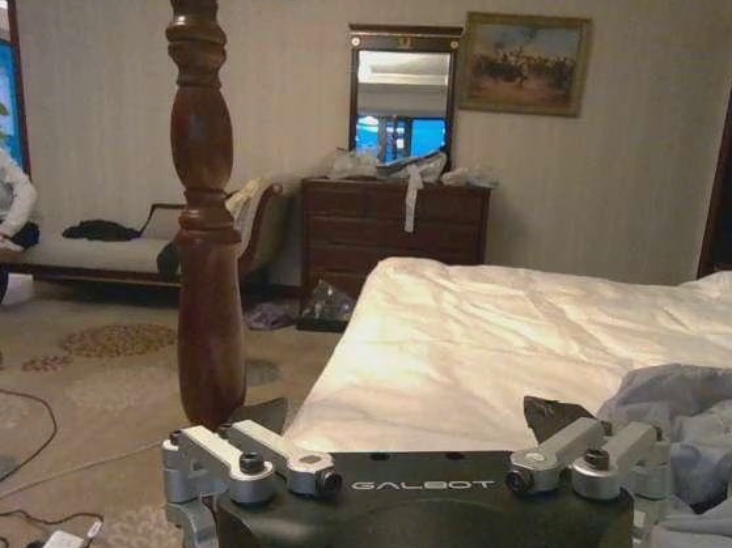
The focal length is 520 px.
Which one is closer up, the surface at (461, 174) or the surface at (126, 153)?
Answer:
the surface at (461, 174)
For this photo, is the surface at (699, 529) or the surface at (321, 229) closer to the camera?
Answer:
the surface at (699, 529)
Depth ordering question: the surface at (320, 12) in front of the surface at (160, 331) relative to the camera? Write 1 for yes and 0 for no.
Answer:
0
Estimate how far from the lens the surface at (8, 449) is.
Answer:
1.69m
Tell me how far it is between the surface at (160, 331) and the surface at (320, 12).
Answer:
2.38m
